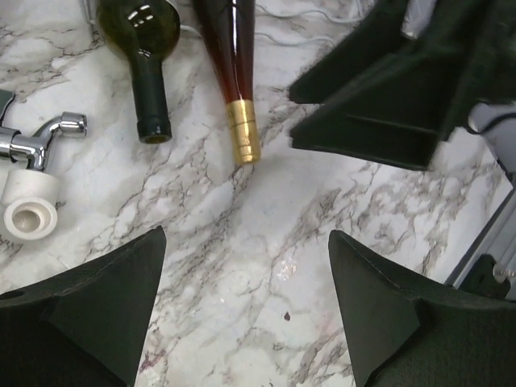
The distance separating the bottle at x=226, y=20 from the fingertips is 26 cm.
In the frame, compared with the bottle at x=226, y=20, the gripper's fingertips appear lower.
